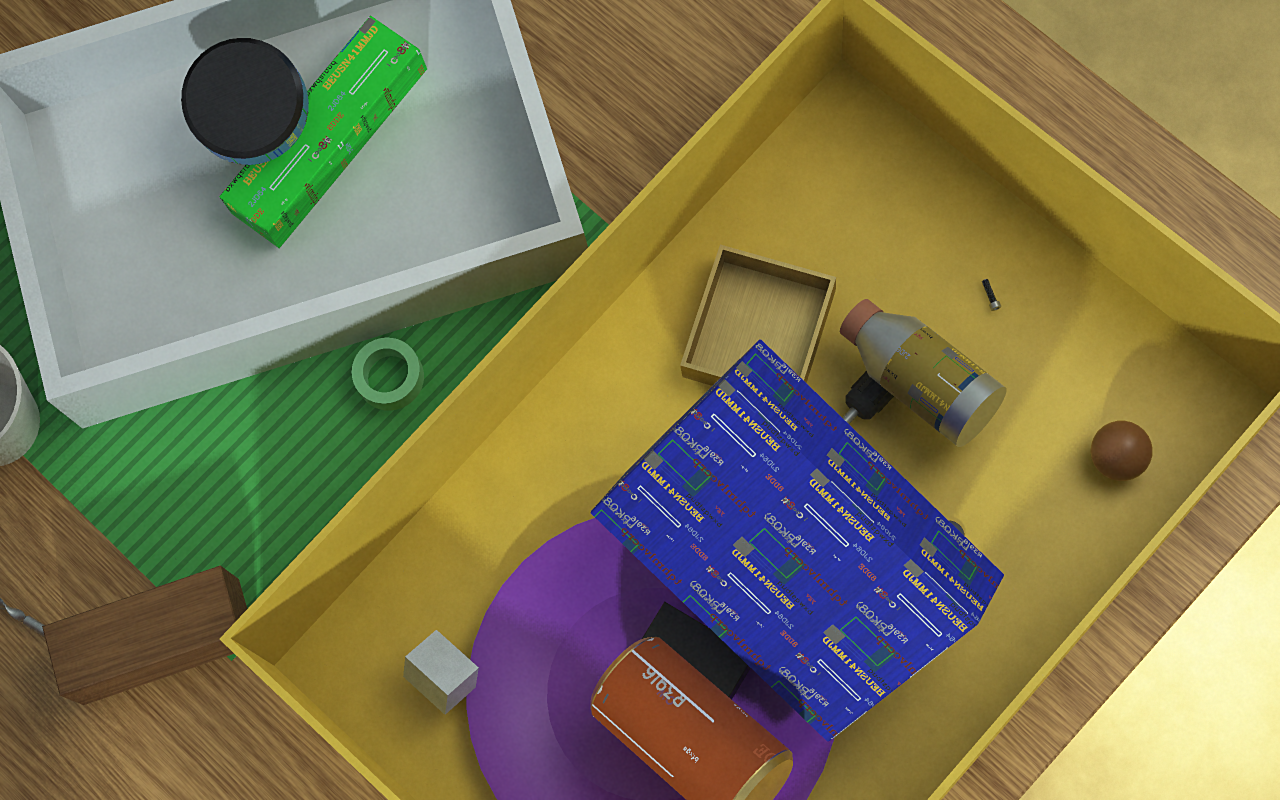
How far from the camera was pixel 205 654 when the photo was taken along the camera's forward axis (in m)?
1.46

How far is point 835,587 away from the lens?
52.19 inches

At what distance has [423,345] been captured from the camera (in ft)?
5.02

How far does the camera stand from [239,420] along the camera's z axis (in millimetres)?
1525

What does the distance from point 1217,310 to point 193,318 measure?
2.330 feet

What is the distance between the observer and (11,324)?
1557 mm

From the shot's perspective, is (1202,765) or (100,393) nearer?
(100,393)

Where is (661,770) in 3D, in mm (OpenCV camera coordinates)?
(13, 232, 1354)

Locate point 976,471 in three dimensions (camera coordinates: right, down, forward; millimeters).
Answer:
(230, 49, 1476)

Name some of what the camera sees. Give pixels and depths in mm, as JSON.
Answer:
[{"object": "tray", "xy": [756, 312], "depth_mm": 1514}]

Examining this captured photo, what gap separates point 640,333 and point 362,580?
0.26 metres

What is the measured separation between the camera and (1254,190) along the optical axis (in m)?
2.20

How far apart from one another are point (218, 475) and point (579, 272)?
306 mm

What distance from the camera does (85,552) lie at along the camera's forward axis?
4.952 ft

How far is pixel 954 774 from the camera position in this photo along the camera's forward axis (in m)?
1.31

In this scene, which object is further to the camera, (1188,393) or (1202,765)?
(1202,765)

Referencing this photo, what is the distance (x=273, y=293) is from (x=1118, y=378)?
597 mm
